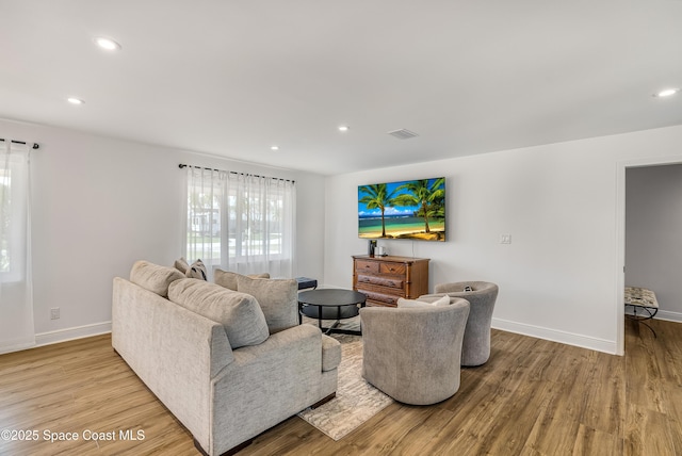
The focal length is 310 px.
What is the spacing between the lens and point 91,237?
3711mm

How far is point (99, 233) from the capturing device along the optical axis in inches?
148

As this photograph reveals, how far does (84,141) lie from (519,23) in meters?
4.45

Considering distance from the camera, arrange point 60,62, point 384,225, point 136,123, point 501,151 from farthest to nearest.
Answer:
point 384,225 → point 501,151 → point 136,123 → point 60,62

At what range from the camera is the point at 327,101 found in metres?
2.62

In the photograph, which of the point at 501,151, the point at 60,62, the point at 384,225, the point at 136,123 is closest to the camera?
the point at 60,62

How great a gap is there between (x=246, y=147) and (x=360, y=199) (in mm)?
2268

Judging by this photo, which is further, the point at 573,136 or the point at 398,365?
the point at 573,136

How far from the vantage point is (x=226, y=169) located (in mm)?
4844

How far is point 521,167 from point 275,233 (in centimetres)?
388

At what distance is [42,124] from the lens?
3377mm

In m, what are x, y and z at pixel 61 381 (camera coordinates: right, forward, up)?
(-2.37, 2.63, -1.30)

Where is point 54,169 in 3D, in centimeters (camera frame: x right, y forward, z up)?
(-321, 349, 65)

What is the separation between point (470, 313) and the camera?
293cm

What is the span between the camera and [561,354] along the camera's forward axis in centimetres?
337

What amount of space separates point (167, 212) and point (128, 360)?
6.80ft

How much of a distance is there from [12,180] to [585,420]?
5.60m

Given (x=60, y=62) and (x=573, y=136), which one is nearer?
(x=60, y=62)

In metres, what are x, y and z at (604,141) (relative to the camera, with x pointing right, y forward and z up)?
(2.94, 3.46, 0.97)

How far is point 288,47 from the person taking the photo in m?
1.85

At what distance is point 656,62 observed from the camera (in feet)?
6.40

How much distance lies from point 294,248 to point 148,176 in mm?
2593

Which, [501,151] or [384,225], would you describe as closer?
[501,151]
